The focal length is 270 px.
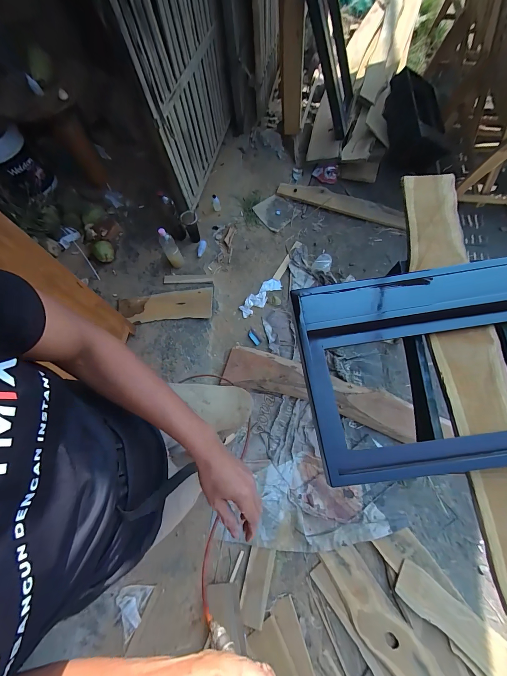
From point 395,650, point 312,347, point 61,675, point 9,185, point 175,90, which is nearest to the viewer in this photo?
point 61,675

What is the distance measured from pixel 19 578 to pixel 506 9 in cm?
215.6

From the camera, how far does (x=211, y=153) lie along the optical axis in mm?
1675

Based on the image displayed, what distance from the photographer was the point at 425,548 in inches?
44.16

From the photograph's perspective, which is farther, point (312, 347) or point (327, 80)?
point (327, 80)

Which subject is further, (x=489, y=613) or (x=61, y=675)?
(x=489, y=613)

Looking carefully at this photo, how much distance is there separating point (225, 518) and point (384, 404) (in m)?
1.124

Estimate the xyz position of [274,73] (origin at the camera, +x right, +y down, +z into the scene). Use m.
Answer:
(0.140, -1.738, 1.803)

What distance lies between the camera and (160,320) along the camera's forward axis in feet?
4.729

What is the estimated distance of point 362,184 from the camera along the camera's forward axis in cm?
172.2

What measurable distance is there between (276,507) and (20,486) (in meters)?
1.208

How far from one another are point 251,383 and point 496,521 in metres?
0.976

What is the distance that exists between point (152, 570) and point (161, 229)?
1.486 m

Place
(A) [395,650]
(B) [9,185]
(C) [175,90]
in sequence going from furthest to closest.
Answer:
(B) [9,185] > (C) [175,90] > (A) [395,650]

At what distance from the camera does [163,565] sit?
1.116 metres

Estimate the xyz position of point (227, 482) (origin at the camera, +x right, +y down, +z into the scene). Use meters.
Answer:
(-0.039, 0.219, 0.417)

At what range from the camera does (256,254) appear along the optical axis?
164.1 cm

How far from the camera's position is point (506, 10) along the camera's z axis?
1130 mm

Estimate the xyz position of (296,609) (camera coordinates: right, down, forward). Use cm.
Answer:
(17.0, 107.6, 108.6)

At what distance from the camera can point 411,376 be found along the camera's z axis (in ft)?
2.213

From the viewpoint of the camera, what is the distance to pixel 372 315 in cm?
67.0

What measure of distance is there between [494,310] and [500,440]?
316mm

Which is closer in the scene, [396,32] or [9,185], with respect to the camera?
[9,185]
